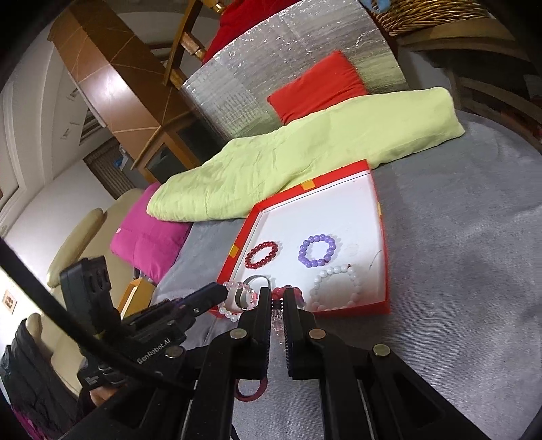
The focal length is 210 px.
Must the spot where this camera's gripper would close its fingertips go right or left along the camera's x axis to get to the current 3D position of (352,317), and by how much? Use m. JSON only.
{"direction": "right", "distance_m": 0.080}

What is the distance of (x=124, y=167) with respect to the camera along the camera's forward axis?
11.778 ft

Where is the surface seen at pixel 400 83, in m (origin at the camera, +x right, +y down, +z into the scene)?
(0.527, -0.648, 0.563)

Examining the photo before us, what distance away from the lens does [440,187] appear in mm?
228

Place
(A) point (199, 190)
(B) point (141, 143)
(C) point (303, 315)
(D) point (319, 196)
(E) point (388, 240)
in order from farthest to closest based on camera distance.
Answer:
(B) point (141, 143) → (A) point (199, 190) → (D) point (319, 196) → (E) point (388, 240) → (C) point (303, 315)

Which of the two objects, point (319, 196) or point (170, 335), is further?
point (319, 196)

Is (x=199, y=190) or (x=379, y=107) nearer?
(x=379, y=107)

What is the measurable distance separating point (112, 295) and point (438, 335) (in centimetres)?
97.4

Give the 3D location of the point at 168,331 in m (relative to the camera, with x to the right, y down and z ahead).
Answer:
(-0.082, 0.073, 0.135)

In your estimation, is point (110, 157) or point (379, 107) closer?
point (379, 107)

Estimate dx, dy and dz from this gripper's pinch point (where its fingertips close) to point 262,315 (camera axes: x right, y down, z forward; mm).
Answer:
(-7, 1, -33)

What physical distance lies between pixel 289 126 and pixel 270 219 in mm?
416

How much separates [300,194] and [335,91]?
566mm

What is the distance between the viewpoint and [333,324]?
20.4 cm

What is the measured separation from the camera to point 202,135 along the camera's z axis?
3.357 ft

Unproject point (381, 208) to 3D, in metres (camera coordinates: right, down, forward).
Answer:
(0.158, -0.044, 0.276)

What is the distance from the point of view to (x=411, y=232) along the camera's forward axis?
0.220m

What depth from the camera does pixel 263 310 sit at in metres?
0.101

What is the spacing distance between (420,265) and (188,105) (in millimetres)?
1248

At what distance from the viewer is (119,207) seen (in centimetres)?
94.5

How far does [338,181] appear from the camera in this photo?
36.9cm

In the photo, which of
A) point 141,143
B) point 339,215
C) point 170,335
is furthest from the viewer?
point 141,143

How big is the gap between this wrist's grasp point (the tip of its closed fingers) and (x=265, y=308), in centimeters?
2.7

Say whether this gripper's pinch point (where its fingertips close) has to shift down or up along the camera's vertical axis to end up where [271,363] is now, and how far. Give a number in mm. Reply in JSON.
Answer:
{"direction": "down", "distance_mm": 109}

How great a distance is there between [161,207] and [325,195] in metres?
0.506

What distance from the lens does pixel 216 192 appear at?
0.520 m

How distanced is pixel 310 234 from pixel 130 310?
0.580 meters
